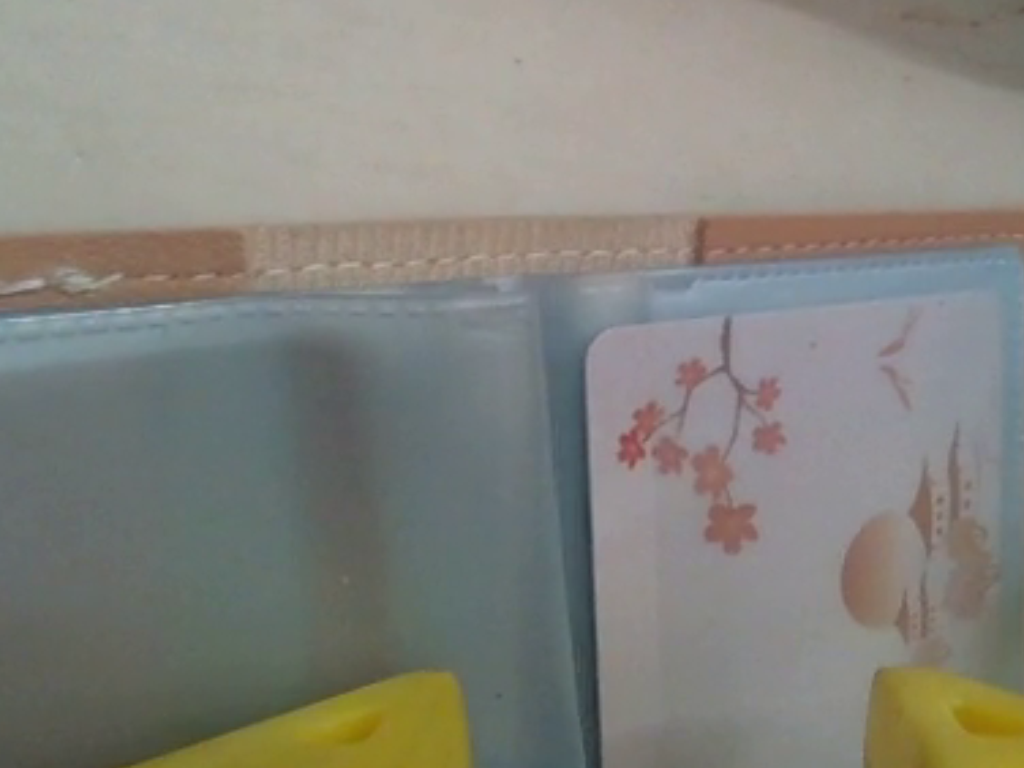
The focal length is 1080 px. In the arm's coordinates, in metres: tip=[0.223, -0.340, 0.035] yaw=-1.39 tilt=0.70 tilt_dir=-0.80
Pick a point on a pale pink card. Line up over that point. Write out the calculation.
Pale pink card: pixel (810, 475)
Where the gripper would land: (589, 675)
Offset right in the picture ≈ 0.029 m
Offset up in the picture ≈ 0.016 m
Picture right, in the arm's axes = (cos(yaw), sin(yaw)) = (cos(-1.39), sin(-1.39)) = (0.180, -0.984)
Picture up, in the arm's axes = (-sin(yaw), cos(yaw)) = (0.984, 0.180)
Move = offset right × picture right + offset up × picture up = 0.029 × (0.180, -0.984) + 0.016 × (0.984, 0.180) = (0.021, -0.026) m
New position = tip + move = (0.223, -0.340) + (0.021, -0.026) = (0.244, -0.366) m
Length of the move = √(0.021² + (-0.026)²) = 0.033 m
Lined up before the move (within 0.02 m)? 0.033 ≥ 0.02, so no
